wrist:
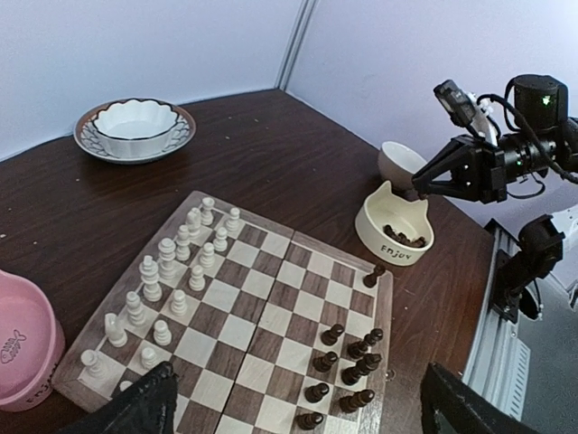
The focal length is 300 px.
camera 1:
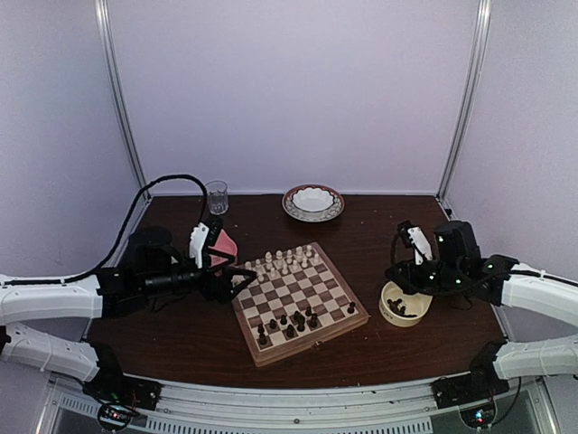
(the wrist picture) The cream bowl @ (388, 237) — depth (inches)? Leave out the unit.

17.8

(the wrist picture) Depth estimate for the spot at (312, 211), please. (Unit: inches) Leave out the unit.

18.3

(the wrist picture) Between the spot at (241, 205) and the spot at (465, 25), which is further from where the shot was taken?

spot at (465, 25)

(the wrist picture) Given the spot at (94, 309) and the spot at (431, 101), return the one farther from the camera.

spot at (431, 101)

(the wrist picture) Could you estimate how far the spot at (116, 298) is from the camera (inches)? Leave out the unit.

9.8

